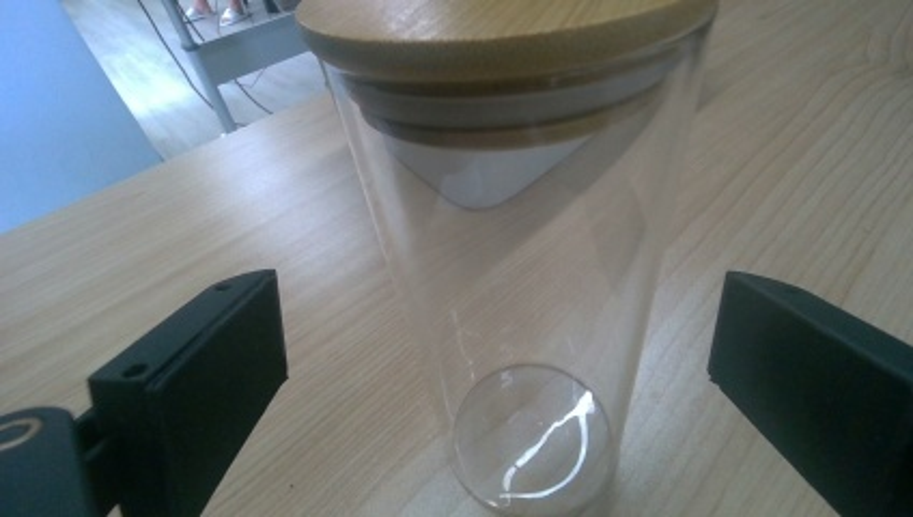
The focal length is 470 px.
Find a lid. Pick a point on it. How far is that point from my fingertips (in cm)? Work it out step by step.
Where the fingertips would meet: at (496, 289), depth: about 11.4 cm
Lid: at (423, 42), depth: about 5.4 cm
Ahead = object depth - fingertip depth = 5.4 - 11.4 = -6.0 cm
Right of the fingertips: about -1.3 cm
Down from the fingertips: about -3.3 cm
Straight-line distance = sqrt(ahead^2 + right^2 + down^2) = sqrt((-6.0)^2 + (-1.3)^2 + (-3.3)^2) = 7.0 cm
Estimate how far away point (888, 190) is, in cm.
25.1
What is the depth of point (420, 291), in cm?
9.5
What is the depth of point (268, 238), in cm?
29.6
